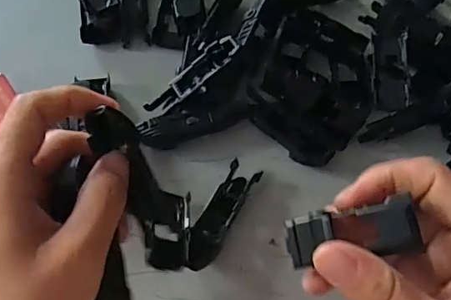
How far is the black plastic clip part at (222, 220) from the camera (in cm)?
28.7
